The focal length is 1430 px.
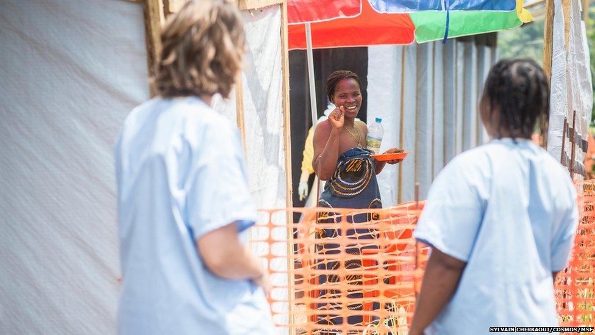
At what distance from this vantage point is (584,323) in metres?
7.47

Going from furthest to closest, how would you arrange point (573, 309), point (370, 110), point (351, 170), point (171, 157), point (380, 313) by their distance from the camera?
point (370, 110) > point (351, 170) > point (573, 309) > point (380, 313) > point (171, 157)

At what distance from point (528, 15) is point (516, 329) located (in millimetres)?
8394

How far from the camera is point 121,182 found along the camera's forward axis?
3.87 metres

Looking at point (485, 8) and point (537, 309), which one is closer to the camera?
point (537, 309)

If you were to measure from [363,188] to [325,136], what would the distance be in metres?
0.48

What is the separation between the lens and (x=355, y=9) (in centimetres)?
1109

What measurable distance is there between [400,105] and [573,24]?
7.04 m

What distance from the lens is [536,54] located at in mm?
70062

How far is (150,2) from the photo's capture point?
17.6ft

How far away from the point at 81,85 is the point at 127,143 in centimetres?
187

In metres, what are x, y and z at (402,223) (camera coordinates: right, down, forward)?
(0.65, 0.34, 8.86)

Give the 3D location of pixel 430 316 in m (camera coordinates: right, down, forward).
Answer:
(0.39, 0.44, 4.20)

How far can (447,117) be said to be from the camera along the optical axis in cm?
2077

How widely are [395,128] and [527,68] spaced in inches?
465

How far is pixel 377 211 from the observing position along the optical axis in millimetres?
6402

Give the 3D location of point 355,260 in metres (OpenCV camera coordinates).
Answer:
(0.40, 0.65, 9.93)

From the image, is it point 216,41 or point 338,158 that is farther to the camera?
point 338,158

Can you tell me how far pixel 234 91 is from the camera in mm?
6461

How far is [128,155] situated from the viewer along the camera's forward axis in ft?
12.6

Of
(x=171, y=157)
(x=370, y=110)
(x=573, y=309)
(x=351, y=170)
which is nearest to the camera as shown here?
(x=171, y=157)

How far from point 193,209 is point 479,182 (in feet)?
2.83

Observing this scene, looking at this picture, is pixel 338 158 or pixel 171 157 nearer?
pixel 171 157
